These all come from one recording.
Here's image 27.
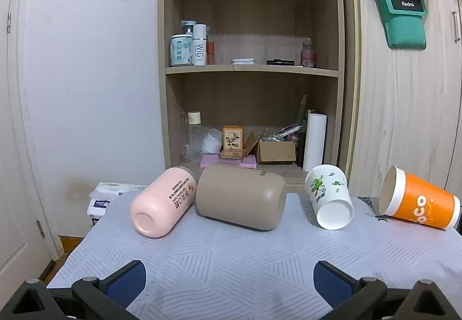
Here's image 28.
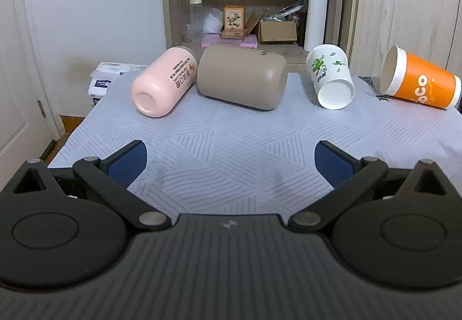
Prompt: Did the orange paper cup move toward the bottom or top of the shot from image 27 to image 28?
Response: Top.

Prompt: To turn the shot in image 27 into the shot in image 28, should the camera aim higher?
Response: No.

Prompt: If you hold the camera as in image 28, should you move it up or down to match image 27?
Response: Up.

